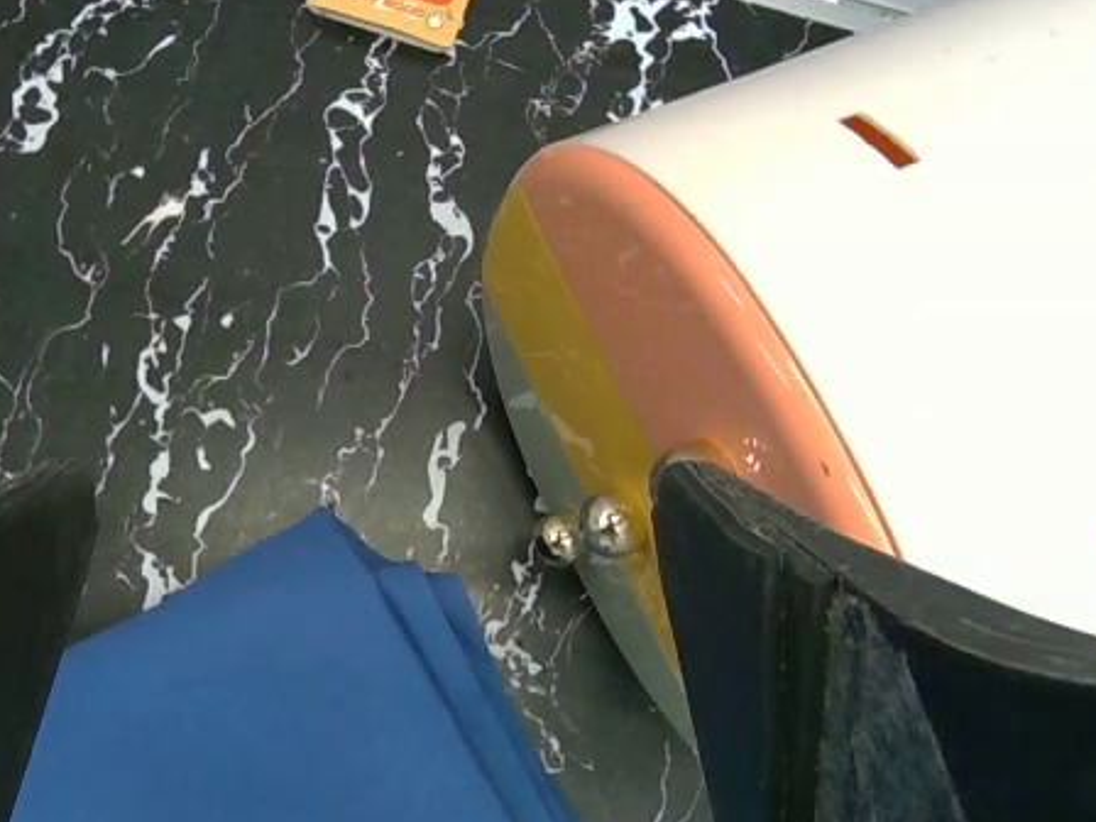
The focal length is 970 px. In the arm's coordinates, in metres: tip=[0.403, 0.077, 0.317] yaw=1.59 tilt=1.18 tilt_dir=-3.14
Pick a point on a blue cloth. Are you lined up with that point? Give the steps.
Blue cloth: at (289, 757)
Going straight down, the gripper lands at: (367, 587)
Error right in the image ≈ -0.027 m
Error up in the image ≈ -0.060 m
Image right, in the arm's axes = (cos(yaw), sin(yaw)) = (cos(1.59), sin(1.59)) = (-0.019, 1.000)
Image up, in the arm's axes = (-sin(yaw), cos(yaw)) = (-1.000, -0.019)
Move = error right × image right + error up × image up = -0.027 × (-0.019, 1.000) + (-0.060) × (-1.000, -0.019) = (0.061, -0.026) m
Target = tip + move = (0.403, 0.077) + (0.061, -0.026) = (0.464, 0.051) m
Length of the move = √(0.061² + (-0.026)²) = 0.066 m
Lined up (within 0.02 m)? 0.066 ≥ 0.02, so no
